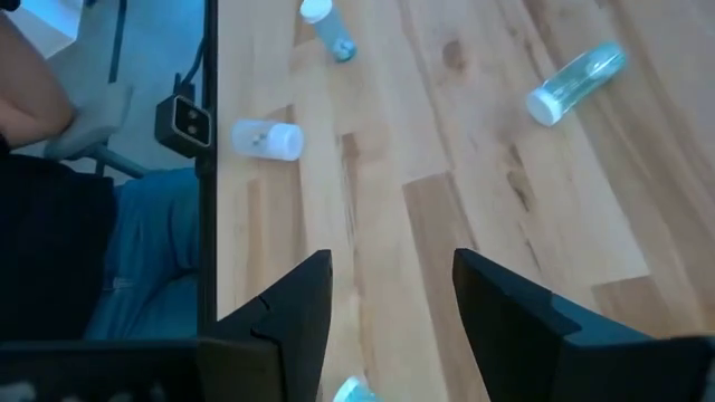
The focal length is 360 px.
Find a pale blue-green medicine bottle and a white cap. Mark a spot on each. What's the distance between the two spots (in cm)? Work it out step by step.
Pale blue-green medicine bottle: pixel (594, 67), depth ~ 23.9 cm
White cap: pixel (544, 107), depth ~ 23.9 cm
Gap across the image ~ 4.4 cm
Depth gap = 23.9 - 23.9 = 0.0 cm
Straight-line distance = sqrt(gap across the image**2 + depth gap**2) = sqrt(4.4**2 + 0.0**2) = 4.4 cm
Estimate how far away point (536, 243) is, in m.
0.23
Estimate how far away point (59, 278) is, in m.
0.47
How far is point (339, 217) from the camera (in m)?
0.29
